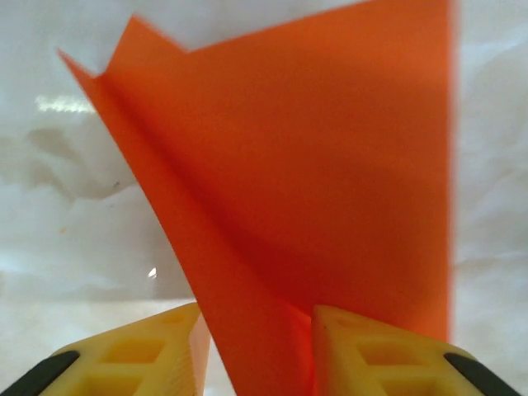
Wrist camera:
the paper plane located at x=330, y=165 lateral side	Right.
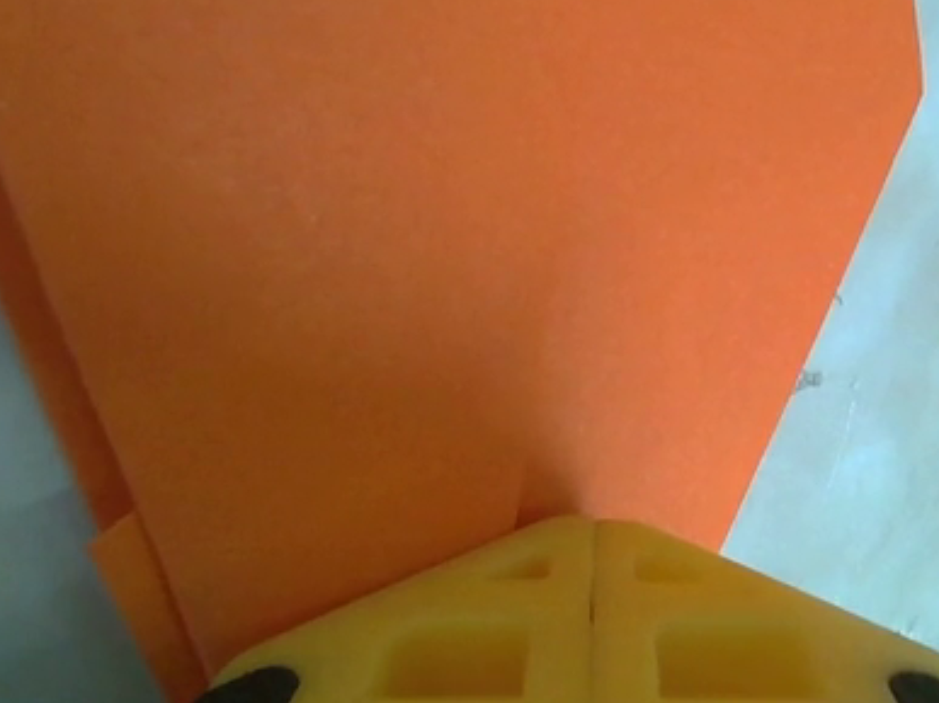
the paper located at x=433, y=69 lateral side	Left.
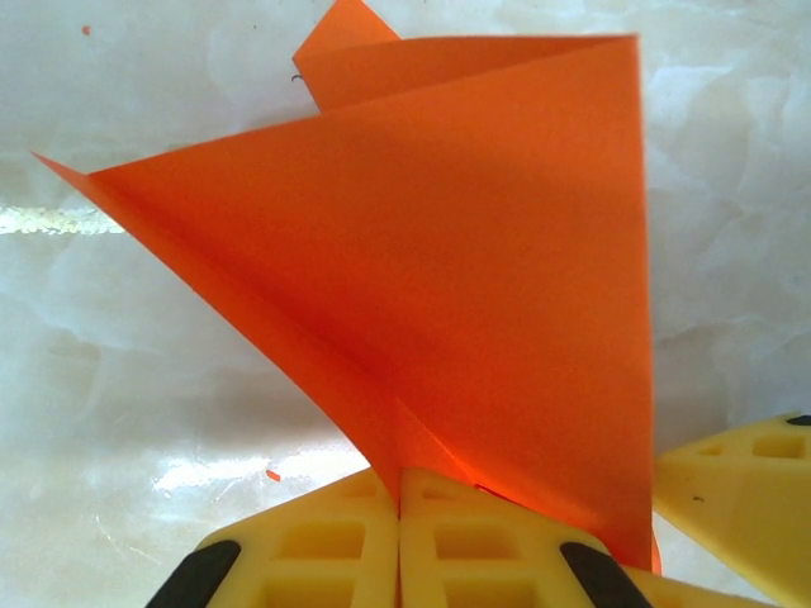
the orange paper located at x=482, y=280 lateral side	Right.
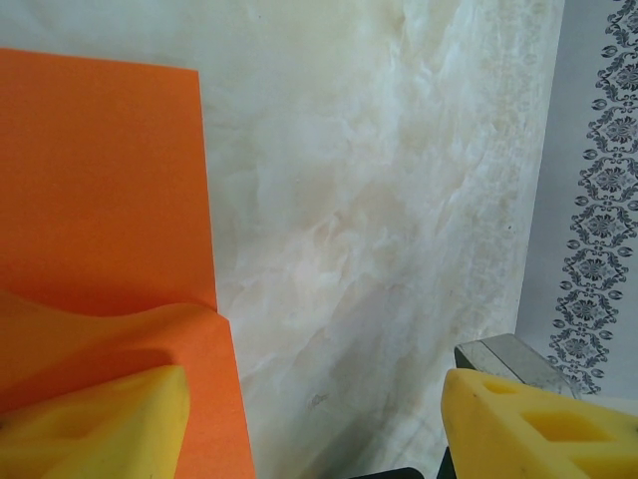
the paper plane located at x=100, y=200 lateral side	Left.
